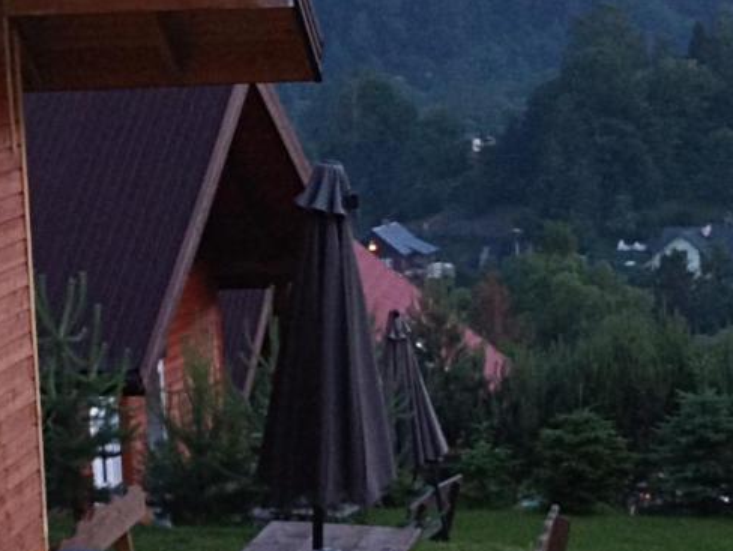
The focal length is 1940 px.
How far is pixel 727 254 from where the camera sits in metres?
59.2

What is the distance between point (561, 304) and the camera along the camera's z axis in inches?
1684

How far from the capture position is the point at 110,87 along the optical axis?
898 cm

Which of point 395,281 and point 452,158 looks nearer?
point 395,281

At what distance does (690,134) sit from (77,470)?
220ft

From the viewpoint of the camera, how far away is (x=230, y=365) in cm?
1834

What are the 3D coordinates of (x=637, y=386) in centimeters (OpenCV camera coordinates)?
(281, 115, 2012)

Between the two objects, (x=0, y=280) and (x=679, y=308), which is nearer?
(x=0, y=280)

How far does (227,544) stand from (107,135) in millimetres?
4482

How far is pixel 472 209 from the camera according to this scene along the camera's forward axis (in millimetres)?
73027

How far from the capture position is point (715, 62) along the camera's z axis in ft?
258

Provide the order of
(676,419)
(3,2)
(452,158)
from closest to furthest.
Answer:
1. (3,2)
2. (676,419)
3. (452,158)

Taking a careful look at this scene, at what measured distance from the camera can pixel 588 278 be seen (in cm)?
4783

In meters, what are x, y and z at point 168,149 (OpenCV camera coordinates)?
(-1.58, -1.01, 15.52)

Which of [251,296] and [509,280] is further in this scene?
[509,280]

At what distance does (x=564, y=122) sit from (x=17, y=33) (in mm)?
63799

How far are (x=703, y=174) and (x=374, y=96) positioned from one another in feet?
45.5

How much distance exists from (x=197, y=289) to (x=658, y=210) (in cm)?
5619

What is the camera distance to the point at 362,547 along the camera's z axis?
8.30 meters

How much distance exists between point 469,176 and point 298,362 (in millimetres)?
65276

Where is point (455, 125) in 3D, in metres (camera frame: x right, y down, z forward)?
(3.51, -5.89, 76.27)

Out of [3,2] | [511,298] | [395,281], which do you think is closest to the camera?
[3,2]

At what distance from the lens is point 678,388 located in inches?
786
